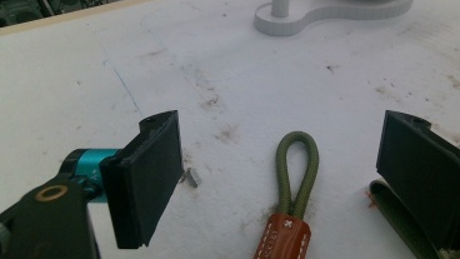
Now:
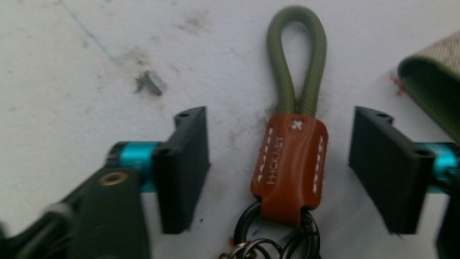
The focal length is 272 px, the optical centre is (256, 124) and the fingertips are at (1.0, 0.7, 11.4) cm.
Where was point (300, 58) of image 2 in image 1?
[299, 169]
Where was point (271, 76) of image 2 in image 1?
[276, 182]
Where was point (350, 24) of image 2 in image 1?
[339, 146]
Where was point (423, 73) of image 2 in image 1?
[388, 192]
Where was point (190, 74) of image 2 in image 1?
[219, 174]
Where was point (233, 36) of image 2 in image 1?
[252, 148]
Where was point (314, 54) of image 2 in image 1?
[309, 167]
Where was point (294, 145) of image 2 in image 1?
[284, 238]
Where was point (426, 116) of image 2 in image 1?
[390, 227]
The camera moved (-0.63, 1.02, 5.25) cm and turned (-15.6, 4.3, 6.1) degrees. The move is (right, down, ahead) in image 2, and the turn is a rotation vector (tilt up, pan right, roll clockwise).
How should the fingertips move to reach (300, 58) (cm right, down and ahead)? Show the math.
In image 1: (299, 169)
Lens distortion: small
Corrected for the turn = (299, 169) rotated by (15.6, -4.3, -6.1) degrees = (279, 91)
Disparity in y = 91 - 58 = 33 px
Pixels from centre = 91 - 124 = -33 px
Depth = (focal length * move down - pixels from centre * move ahead) / disparity = (272 * 1.02 - (-33) * 5.25) / 33 = (277.44 - (-173.25)) / 33 = 450.69 / 33 = 13.7 cm
Right of the camera = (x - centre x) * depth / focal length = (300 - 256) * 13.7 / 272 = 2.2 cm
Down from the camera = (y - centre y) * depth / focal length = (58 - 124) * 13.7 / 272 = -3.3 cm
From the fingertips = (right, down, depth) - fingertips = (2.2, -3.3, 13.7) - (1.0, 0.7, 11.4) = (1.2, -4.0, 2.3) cm
Would closing now pinch that exact spot? no
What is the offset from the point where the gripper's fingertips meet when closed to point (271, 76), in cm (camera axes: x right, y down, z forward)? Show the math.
In image 1: (276, 182)
Lens distortion: small
Corrected for the turn = (276, 182) rotated by (15.6, -4.3, -6.1) degrees = (257, 106)
Disparity in y = 106 - 76 = 30 px
Pixels from centre = 106 - 124 = -18 px
Depth = (focal length * move down - pixels from centre * move ahead) / disparity = (272 * 1.02 - (-18) * 5.25) / 30 = (277.44 - (-94.5)) / 30 = 371.94 / 30 = 12.4 cm
Right of the camera = (x - centre x) * depth / focal length = (271 - 256) * 12.4 / 272 = 0.7 cm
Down from the camera = (y - centre y) * depth / focal length = (76 - 124) * 12.4 / 272 = -2.2 cm
From the fingertips = (right, down, depth) - fingertips = (0.7, -2.2, 12.4) - (1.0, 0.7, 11.4) = (-0.3, -2.9, 1.0) cm
Would closing now pinch that exact spot? no
